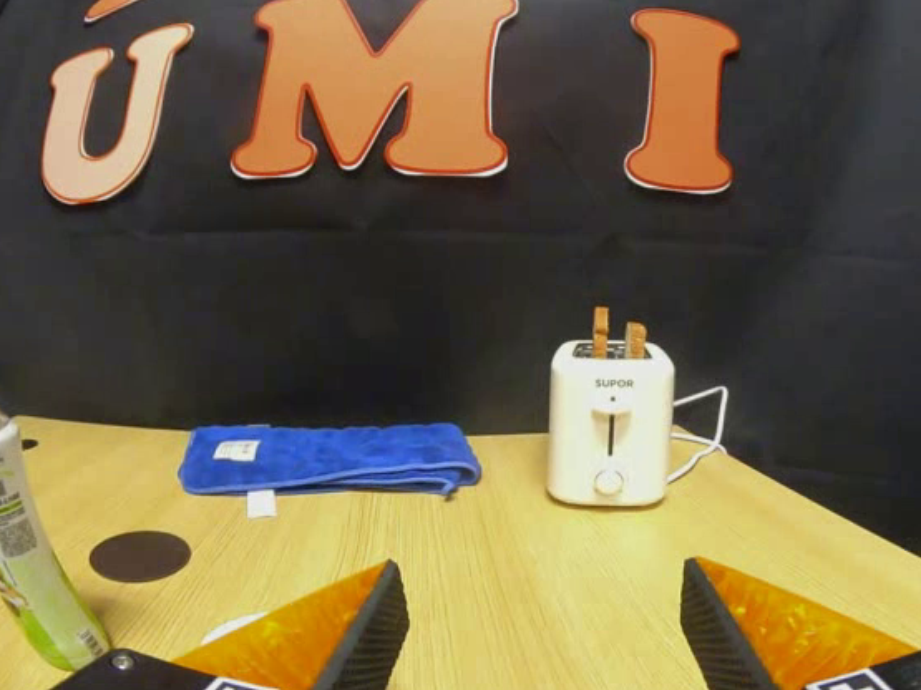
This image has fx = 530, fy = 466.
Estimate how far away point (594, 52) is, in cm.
66.3
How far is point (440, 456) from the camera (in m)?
0.62
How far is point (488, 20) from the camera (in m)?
0.62
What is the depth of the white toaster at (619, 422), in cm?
55.2
